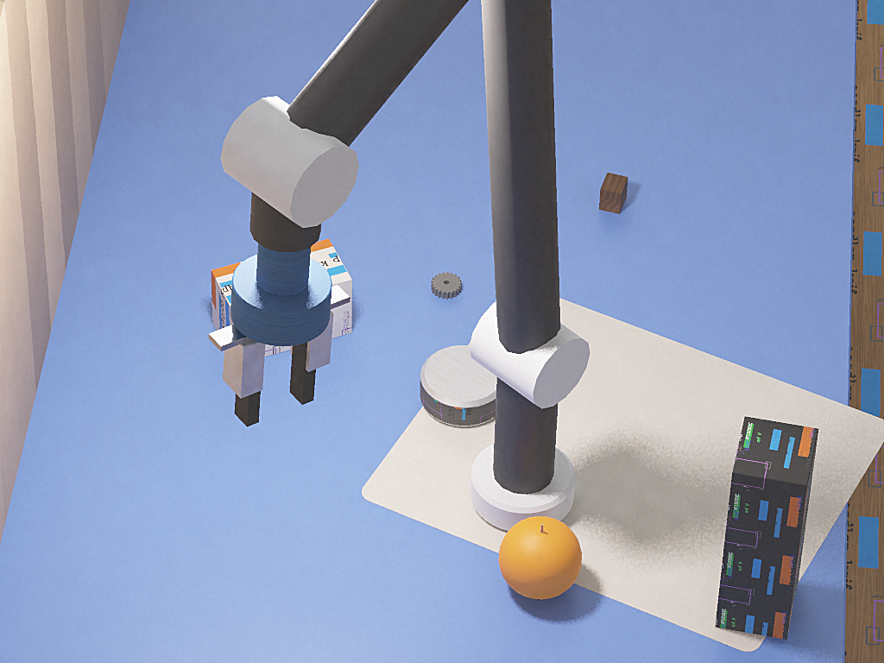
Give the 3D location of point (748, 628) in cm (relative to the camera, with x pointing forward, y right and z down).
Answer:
(339.4, 28.4, 27.4)

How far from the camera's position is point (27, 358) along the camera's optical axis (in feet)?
11.582

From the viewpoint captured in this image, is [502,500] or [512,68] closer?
[512,68]

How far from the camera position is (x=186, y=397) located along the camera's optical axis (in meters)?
3.601

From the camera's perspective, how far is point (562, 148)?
387.2 centimetres

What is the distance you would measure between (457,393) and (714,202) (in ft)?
1.367

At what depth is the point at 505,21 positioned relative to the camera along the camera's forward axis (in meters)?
3.025

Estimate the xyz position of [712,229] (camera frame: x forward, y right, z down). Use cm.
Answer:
(378.8, 27.9, -10.6)

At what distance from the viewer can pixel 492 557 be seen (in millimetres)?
3461

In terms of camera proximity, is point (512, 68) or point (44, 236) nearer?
point (512, 68)

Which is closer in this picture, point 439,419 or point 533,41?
point 533,41

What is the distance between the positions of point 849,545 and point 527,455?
1.170 m

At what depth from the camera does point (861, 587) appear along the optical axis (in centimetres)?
446.6

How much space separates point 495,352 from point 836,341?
1.549 ft

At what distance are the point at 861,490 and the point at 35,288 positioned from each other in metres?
1.401

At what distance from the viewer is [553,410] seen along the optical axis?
3.409 metres

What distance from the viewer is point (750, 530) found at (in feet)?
10.834
